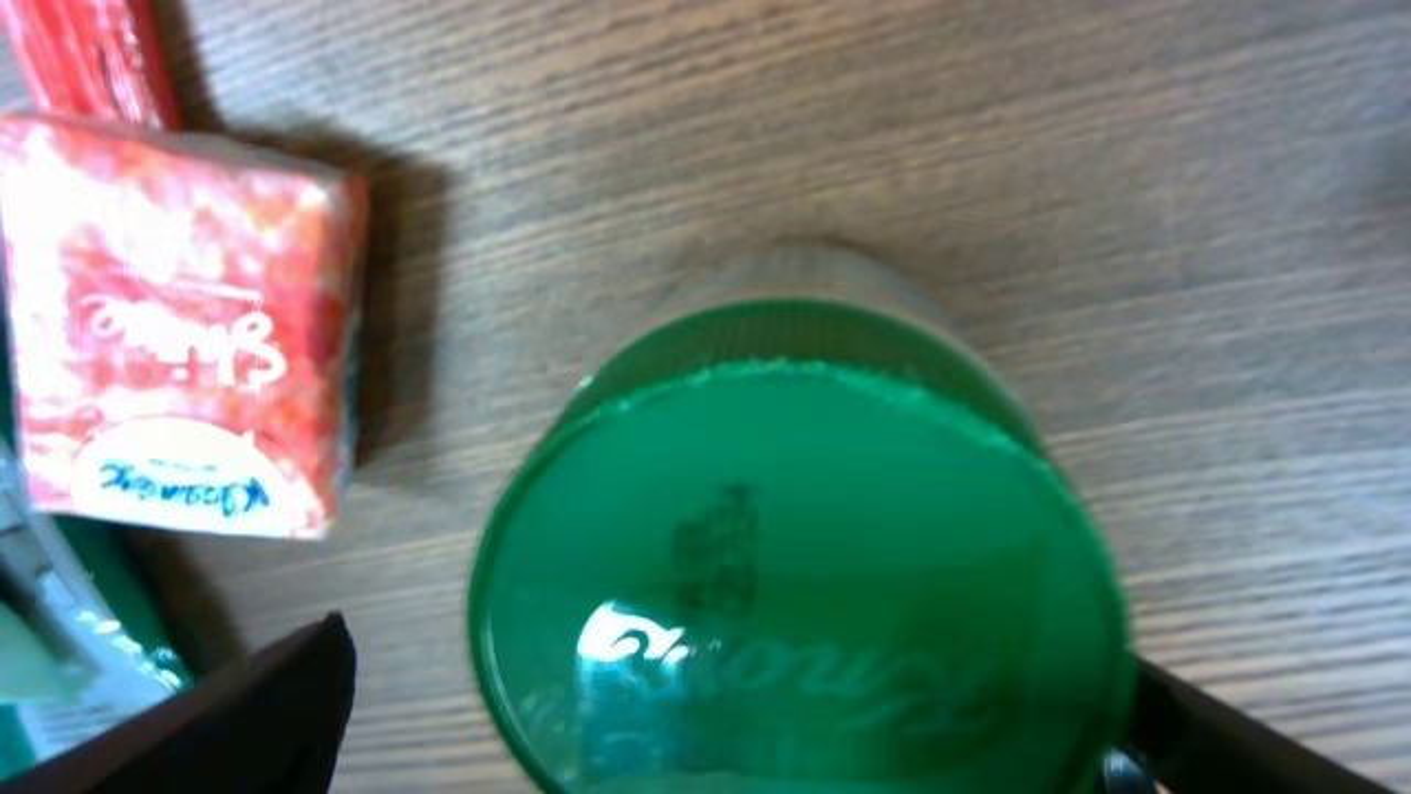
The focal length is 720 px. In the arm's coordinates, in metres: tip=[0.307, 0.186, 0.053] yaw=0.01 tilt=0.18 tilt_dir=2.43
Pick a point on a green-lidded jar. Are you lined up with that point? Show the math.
Green-lidded jar: pixel (796, 596)
Where the gripper would land: (738, 465)
Error right in the image ≈ 0.013 m
Error up in the image ≈ 0.022 m, after correcting for the viewing angle (in raw pixels, the point is below the landing spot)
Image right, in the arm's axes = (cos(yaw), sin(yaw)) = (cos(0.01), sin(0.01)) = (1.000, 0.010)
Image up, in the arm's axes = (-sin(yaw), cos(yaw)) = (-0.010, 1.000)
Move = error right × image right + error up × image up = 0.013 × (1.000, 0.010) + 0.022 × (-0.010, 1.000) = (0.013, 0.022) m
Target = tip + move = (0.307, 0.186) + (0.013, 0.022) = (0.320, 0.208) m
Length of the move = √(0.013² + 0.022²) = 0.026 m
Lined up (within 0.02 m)? 0.026 ≥ 0.02, so no
